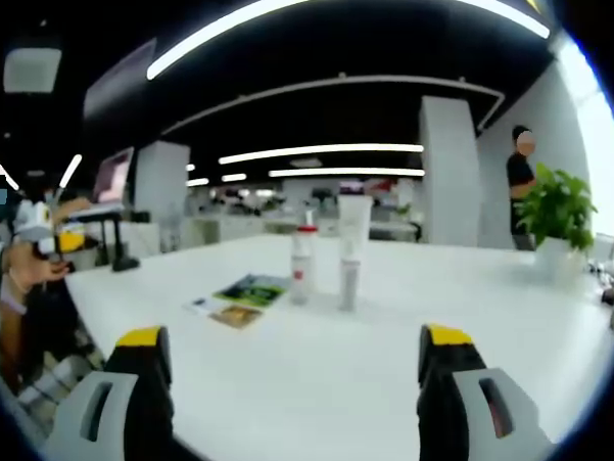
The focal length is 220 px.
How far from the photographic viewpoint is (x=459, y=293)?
37.0 centimetres

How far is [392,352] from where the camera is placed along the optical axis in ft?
0.71

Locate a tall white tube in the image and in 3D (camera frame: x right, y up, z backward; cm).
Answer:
(353, 227), at (8.2, 0.6, -37.3)

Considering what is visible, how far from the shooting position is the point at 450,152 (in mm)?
2197

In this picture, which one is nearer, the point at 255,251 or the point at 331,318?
the point at 331,318

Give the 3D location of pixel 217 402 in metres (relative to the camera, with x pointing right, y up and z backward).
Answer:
(-0.077, -0.150, -0.133)

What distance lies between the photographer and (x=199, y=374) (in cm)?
16.4

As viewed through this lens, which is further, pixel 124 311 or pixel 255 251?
pixel 255 251

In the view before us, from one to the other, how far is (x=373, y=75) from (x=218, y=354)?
302.4cm

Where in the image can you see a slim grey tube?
(348, 282)

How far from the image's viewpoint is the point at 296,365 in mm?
200

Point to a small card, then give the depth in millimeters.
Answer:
(235, 315), 307 millimeters

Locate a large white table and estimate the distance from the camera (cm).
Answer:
[402,348], 22.2 cm

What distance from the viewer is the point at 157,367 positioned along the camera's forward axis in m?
0.06

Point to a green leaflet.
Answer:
(251, 290)

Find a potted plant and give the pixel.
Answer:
(556, 211)

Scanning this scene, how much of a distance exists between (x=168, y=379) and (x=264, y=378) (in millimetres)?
139

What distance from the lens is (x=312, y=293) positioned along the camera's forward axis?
41.0cm

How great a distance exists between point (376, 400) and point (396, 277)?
39.9 cm

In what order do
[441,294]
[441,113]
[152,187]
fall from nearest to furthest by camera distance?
[441,294], [441,113], [152,187]

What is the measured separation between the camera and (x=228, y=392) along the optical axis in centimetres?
14.9

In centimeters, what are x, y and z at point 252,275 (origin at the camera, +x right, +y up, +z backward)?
(-13.1, -10.9, -50.9)

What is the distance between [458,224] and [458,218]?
2.98 inches
